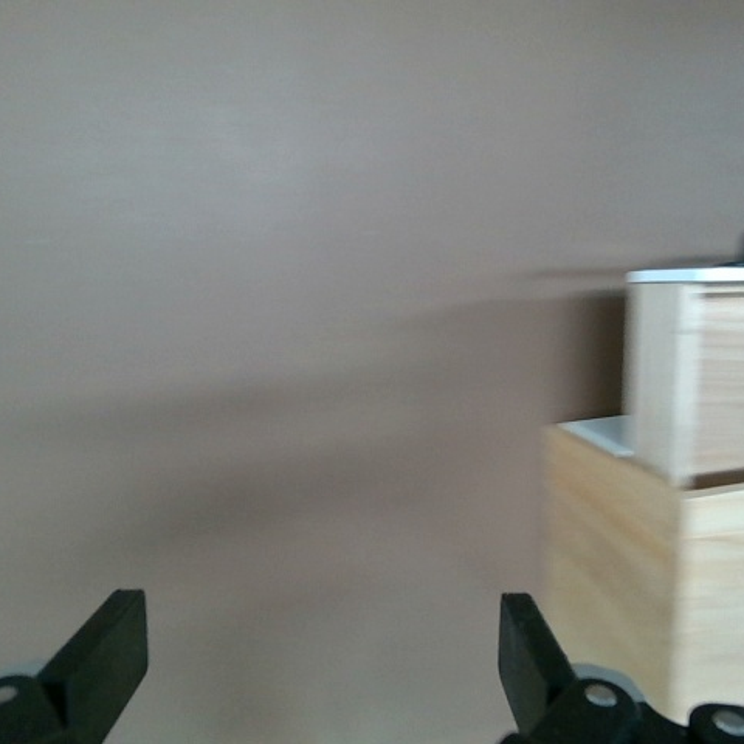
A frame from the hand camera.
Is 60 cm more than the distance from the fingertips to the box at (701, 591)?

Yes.

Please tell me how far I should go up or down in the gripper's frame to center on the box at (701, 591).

Down by 12.2 cm.

